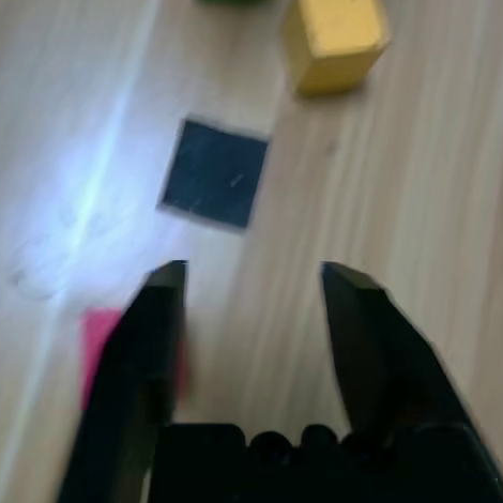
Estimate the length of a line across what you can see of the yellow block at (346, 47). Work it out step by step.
Actual size ~ 5.0 cm
Edge pixels: (285, 47), (384, 47)
Apparent size = 384 - 285 = 99 px
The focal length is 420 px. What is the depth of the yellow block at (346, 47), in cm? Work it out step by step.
Depth = focal length * actual size / apparent size = 420 * 5.0 / 99 = 21.2 cm
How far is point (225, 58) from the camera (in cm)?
22.7
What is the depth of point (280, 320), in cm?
20.8
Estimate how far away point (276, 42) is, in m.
0.231
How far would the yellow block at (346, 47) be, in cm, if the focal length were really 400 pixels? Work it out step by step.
Depth = focal length * actual size / apparent size = 400 * 5.0 / 99 = 20.2 cm
